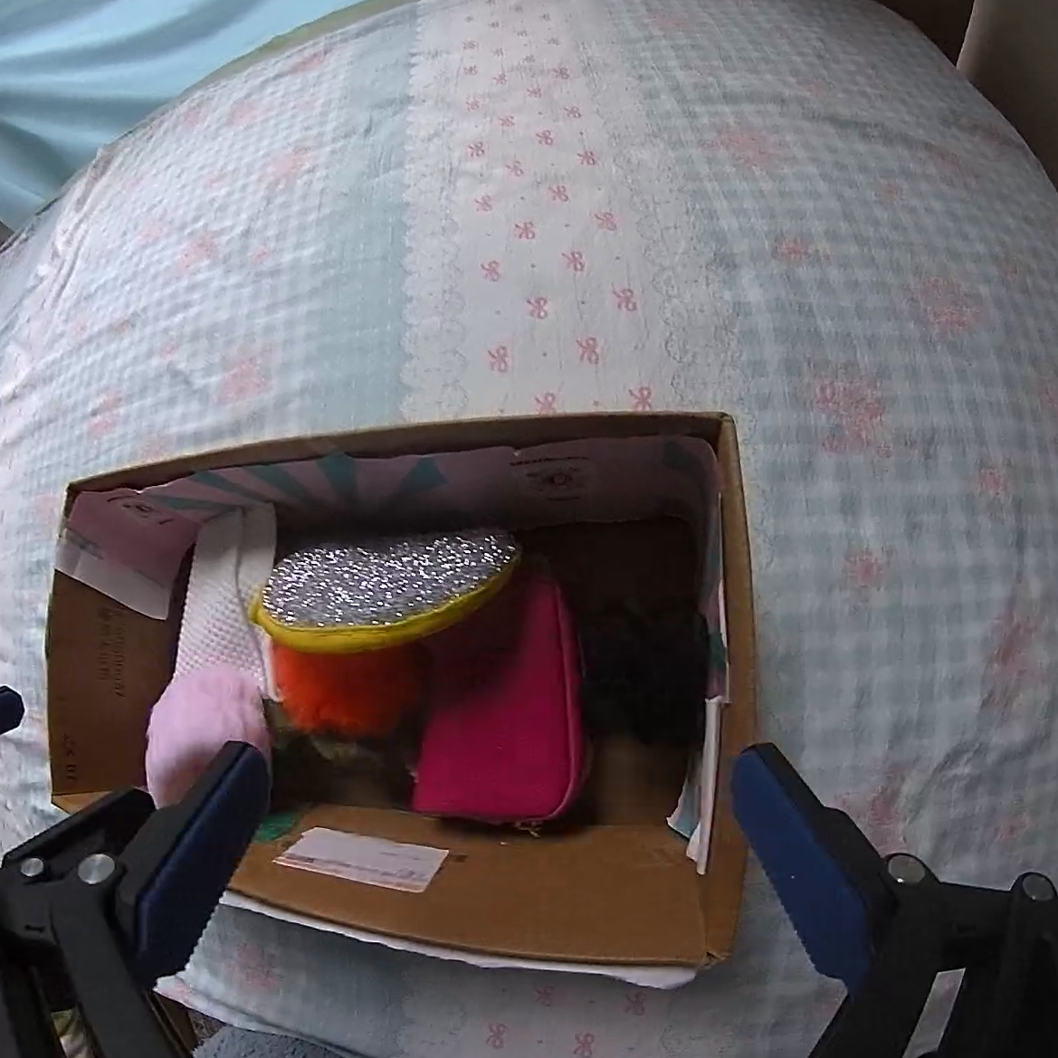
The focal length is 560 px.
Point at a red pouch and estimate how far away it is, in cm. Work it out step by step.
Pixel: (501, 757)
Endpoints: (495, 821), (519, 572)
Size in pixels = √((519 − 495)² + (821 − 572)²) = 250 px
Actual size ≈ 9.7 cm
Depth = focal length × actual size ÷ size in pixels = 560 × 9.7 ÷ 250 = 21.7 cm
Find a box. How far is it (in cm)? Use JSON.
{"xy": [632, 900], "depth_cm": 16.2}
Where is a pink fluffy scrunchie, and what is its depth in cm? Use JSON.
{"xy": [210, 708], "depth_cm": 21.8}
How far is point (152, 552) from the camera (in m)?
0.28
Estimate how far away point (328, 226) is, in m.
0.32
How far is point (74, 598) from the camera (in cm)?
23.5
